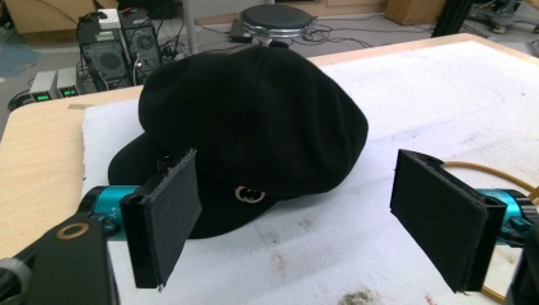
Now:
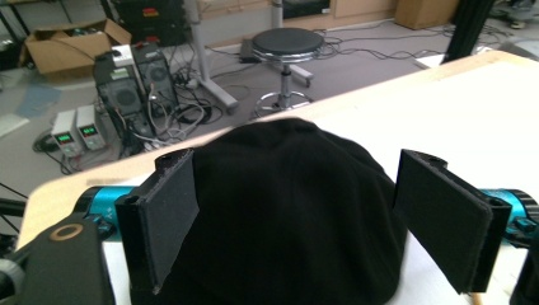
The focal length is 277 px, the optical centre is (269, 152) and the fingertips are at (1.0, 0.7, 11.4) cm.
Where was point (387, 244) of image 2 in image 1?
[339, 138]
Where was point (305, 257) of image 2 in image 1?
[265, 130]
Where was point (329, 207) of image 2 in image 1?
[290, 100]
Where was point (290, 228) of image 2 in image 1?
[253, 107]
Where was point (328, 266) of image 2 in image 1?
[284, 142]
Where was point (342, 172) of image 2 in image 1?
[304, 74]
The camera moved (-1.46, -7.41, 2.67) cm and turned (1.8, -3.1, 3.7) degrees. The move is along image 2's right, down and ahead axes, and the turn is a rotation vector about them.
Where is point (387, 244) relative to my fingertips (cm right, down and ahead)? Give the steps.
In image 1: (339, 138)
Lens distortion: small
Without the rotation = (339, 138) rotated by (-1.8, 3.1, -3.7) degrees = (354, 142)
Disparity in y = 142 - 244 = -102 px
Pixels from centre = 142 - 152 = -10 px
Depth = (focal length · move down - pixels from centre · move ahead) / disparity = (277 · (-7.41) - (-10) · 2.67) / (-102) = (-2052.57 - (-26.7)) / (-102) = -2025.87 / (-102) = 19.9 cm
Right of the camera = (x - centre x) · depth / focal length = (387 - 269) · 19.9 / 277 = 8.5 cm
Down from the camera = (y - centre y) · depth / focal length = (244 - 152) · 19.9 / 277 = 6.6 cm
From the fingertips = (right, down, depth) - fingertips = (8.5, 6.6, 19.9) - (1.0, 0.7, 11.4) = (7.5, 5.9, 8.5) cm
Between the fingers? no
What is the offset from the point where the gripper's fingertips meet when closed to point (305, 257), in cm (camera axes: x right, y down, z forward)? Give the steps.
In image 1: (265, 130)
Lens distortion: small
Without the rotation = (265, 130) rotated by (-1.8, 3.1, -3.7) degrees = (279, 139)
Disparity in y = 139 - 257 = -118 px
Pixels from centre = 139 - 152 = -13 px
Depth = (focal length · move down - pixels from centre · move ahead) / disparity = (277 · (-7.41) - (-13) · 2.67) / (-118) = (-2052.57 - (-34.71)) / (-118) = -2017.86 / (-118) = 17.1 cm
Right of the camera = (x - centre x) · depth / focal length = (305 - 269) · 17.1 / 277 = 2.2 cm
Down from the camera = (y - centre y) · depth / focal length = (257 - 152) · 17.1 / 277 = 6.5 cm
From the fingertips = (right, down, depth) - fingertips = (2.2, 6.5, 17.1) - (1.0, 0.7, 11.4) = (1.2, 5.8, 5.7) cm
Between the fingers? no
